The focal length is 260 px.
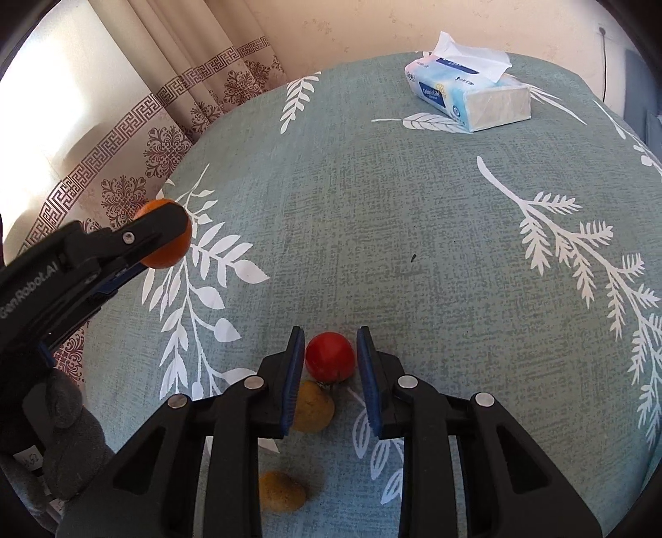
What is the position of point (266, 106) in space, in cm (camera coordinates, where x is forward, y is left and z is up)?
(36.3, 10.6, 28.3)

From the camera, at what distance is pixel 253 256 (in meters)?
0.202

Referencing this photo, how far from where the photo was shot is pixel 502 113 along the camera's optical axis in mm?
163

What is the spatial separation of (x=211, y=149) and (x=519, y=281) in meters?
0.460

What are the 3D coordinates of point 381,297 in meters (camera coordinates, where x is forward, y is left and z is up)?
(0.146, -0.031, -0.015)

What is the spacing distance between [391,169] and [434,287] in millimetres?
108

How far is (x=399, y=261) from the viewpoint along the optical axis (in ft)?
0.500

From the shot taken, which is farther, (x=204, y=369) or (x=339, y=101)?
(x=339, y=101)

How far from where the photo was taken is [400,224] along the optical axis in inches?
6.48

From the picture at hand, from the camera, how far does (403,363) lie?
12.2 centimetres

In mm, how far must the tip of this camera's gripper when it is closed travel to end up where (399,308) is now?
43

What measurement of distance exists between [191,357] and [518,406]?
221 mm

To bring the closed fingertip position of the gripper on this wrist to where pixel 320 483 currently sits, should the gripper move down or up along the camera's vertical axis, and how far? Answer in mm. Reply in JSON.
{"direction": "down", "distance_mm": 77}

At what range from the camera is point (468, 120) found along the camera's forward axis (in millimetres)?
174

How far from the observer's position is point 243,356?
6.24 inches

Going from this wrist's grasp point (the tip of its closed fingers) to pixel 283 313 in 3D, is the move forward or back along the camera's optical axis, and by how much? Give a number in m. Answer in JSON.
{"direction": "forward", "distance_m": 0.036}

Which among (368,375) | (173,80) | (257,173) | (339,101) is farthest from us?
(173,80)

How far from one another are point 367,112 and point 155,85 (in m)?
0.477

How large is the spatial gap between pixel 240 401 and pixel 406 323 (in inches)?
3.80

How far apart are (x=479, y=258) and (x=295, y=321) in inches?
4.75

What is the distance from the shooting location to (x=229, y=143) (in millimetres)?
357

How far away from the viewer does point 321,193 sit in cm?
20.8

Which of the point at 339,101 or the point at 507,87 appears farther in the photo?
the point at 339,101

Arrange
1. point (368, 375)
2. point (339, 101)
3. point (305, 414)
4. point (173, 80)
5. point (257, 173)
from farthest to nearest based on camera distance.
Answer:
point (173, 80)
point (339, 101)
point (257, 173)
point (305, 414)
point (368, 375)

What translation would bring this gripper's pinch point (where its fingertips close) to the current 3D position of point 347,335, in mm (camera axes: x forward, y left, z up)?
(13, -10, 0)

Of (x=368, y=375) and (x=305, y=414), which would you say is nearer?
(x=368, y=375)

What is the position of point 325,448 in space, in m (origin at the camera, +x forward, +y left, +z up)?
(0.112, 0.001, -0.094)
